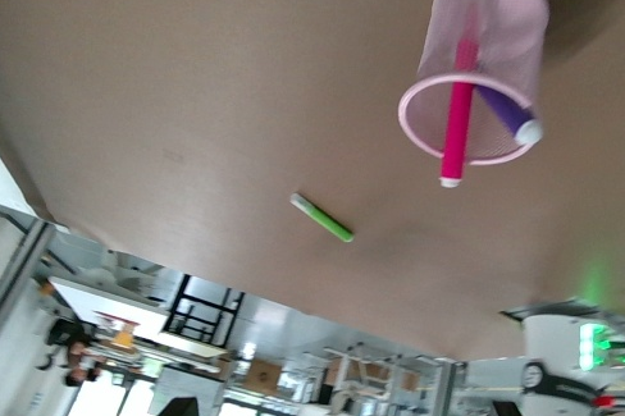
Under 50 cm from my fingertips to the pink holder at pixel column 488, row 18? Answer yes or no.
yes
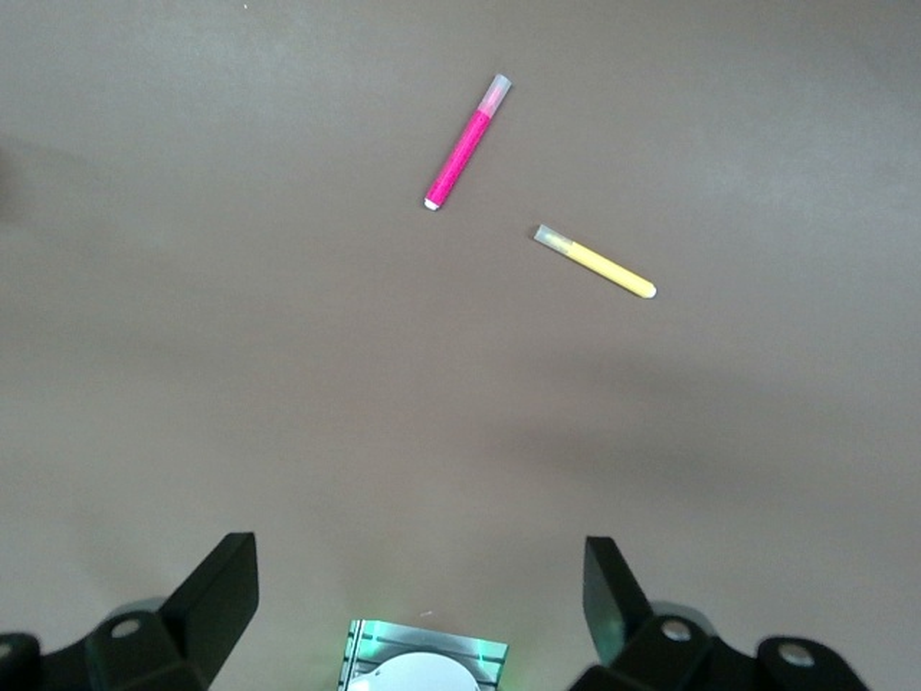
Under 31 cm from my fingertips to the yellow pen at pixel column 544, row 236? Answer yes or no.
no
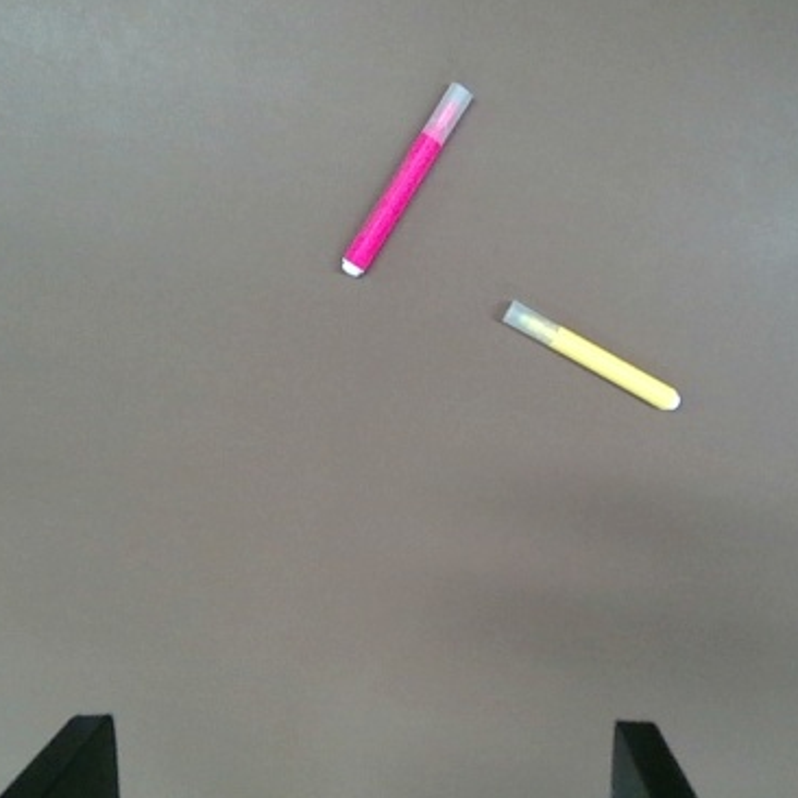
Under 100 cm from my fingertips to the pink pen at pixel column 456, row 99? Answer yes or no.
yes
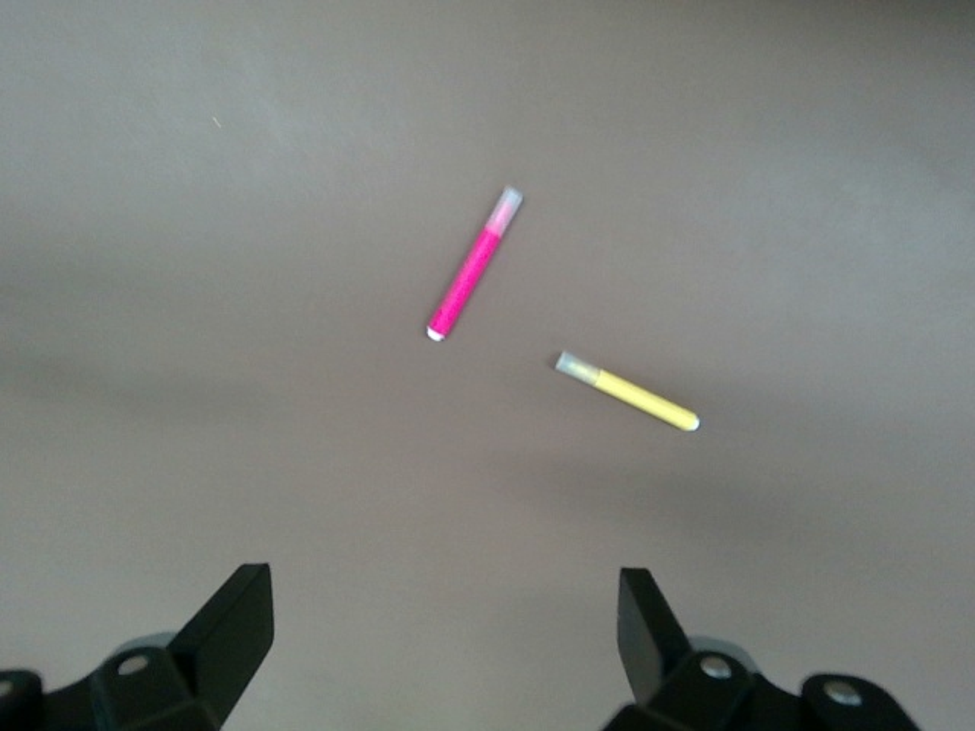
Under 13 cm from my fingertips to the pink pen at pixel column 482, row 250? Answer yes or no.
no
